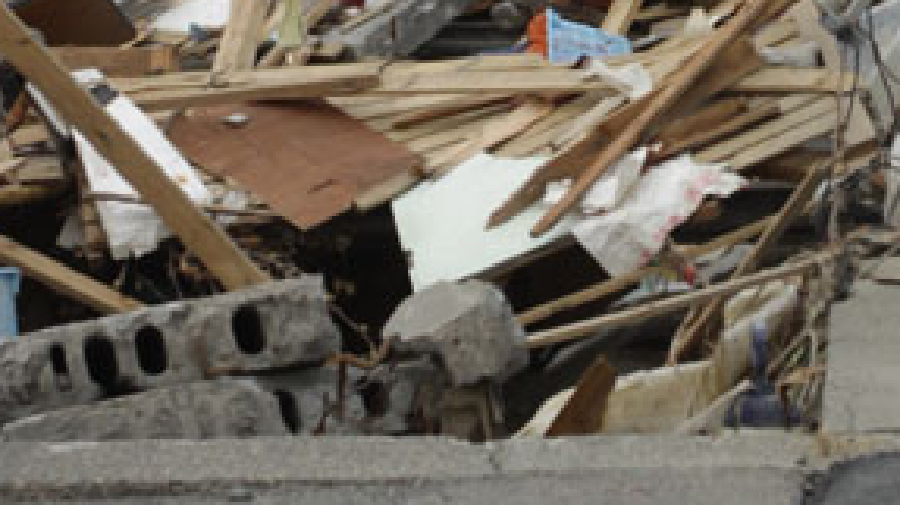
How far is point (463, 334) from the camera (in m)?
6.09
